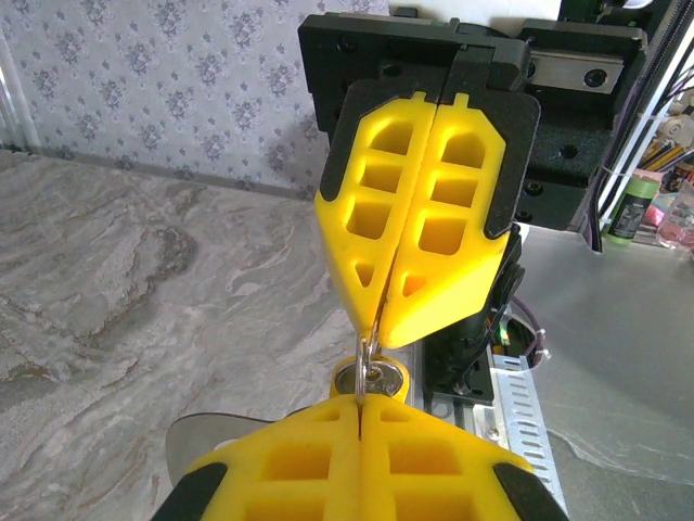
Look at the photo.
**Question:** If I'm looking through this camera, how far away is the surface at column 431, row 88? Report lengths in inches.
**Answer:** About 4.7 inches.

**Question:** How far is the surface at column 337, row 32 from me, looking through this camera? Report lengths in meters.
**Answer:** About 0.128 meters from the camera.

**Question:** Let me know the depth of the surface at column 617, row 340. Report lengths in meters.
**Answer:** The surface at column 617, row 340 sits about 0.519 meters away.

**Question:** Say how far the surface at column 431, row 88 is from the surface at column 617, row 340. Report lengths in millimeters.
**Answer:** About 523 millimeters.

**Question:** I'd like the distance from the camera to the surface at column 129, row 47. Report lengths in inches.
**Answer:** 26.4 inches from the camera.

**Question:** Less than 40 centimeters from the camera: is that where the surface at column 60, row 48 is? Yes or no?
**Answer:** no

